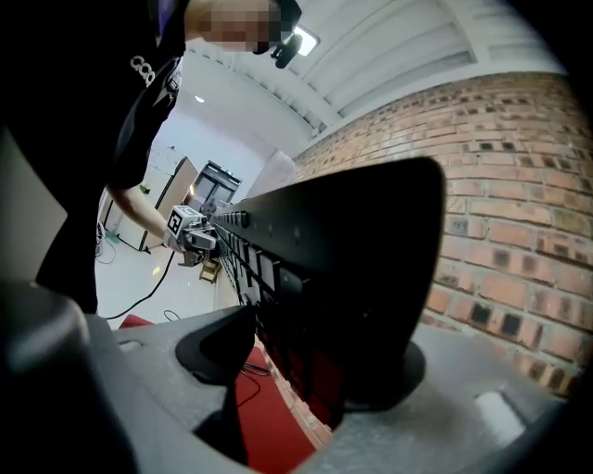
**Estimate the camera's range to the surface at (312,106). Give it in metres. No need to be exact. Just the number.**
1.3

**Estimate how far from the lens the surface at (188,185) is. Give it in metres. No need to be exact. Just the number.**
2.3

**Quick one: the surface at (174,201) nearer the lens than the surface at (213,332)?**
No.

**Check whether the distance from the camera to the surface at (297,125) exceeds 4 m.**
No.

